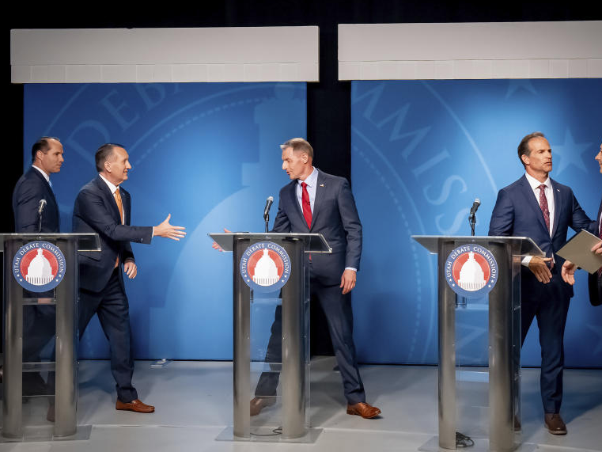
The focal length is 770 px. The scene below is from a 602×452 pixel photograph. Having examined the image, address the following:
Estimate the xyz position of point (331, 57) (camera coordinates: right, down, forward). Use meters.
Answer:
(0.26, -1.48, 6.74)

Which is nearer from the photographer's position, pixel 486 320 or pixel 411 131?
pixel 486 320

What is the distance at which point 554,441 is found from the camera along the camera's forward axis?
13.9ft

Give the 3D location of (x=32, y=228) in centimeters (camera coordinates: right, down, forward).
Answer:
(-173, 2, 502)

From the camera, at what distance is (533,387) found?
5.56m

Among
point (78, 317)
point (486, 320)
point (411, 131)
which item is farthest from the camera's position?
point (411, 131)

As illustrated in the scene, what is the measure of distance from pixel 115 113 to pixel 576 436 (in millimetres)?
4563

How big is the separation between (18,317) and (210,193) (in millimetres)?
2597

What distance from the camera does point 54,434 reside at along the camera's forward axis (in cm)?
437

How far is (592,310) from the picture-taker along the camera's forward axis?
6308 millimetres

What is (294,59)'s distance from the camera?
6588 millimetres

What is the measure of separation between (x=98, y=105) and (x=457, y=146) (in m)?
3.12

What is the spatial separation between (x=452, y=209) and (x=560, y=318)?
78.3 inches

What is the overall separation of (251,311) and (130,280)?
8.98 feet

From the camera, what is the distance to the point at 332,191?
4947mm

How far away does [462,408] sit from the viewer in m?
4.03

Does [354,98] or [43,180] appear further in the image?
[354,98]

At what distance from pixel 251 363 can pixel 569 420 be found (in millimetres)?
2030

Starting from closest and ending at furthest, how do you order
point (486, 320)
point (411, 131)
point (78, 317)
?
point (486, 320)
point (78, 317)
point (411, 131)

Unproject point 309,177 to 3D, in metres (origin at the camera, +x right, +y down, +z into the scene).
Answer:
(0.06, -0.32, 5.04)

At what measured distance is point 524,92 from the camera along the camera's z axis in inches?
251

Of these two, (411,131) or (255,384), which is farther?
(411,131)

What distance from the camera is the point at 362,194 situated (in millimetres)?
6541
